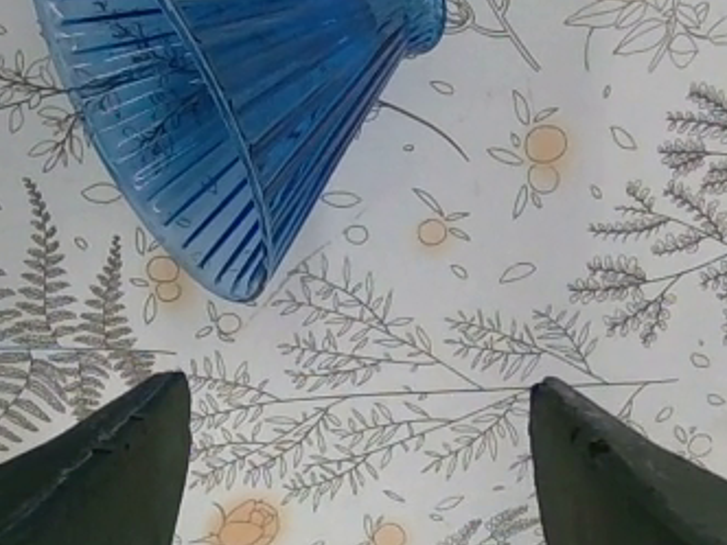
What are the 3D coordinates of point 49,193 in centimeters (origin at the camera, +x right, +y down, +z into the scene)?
(-8.6, -2.2, 23.5)

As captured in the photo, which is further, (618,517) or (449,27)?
(449,27)

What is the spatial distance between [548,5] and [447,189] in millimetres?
60

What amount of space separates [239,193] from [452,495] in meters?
0.117

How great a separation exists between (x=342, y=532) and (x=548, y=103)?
14.5cm

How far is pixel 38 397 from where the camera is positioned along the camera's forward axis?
24.5 cm

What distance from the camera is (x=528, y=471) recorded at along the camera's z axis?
271 mm

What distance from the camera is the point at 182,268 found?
22.8cm

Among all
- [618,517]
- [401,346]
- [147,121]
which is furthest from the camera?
[401,346]

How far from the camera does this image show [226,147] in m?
0.234

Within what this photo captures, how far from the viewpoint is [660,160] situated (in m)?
0.259

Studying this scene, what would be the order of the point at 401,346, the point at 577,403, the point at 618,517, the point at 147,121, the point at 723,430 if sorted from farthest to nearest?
the point at 723,430 > the point at 401,346 > the point at 147,121 > the point at 577,403 > the point at 618,517

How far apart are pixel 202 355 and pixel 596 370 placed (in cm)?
12.2

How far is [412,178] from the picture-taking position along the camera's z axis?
249 mm

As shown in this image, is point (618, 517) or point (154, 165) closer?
point (618, 517)

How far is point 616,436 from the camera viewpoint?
0.111 meters

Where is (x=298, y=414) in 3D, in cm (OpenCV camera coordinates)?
(-1.9, 4.3, 25.7)

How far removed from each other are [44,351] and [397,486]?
0.113m

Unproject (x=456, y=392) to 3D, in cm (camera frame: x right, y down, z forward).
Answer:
(2.9, 3.7, 26.3)

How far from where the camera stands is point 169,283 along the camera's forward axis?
0.801ft

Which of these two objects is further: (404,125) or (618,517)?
(404,125)

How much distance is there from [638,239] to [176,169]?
14.0cm

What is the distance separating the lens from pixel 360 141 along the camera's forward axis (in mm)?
245
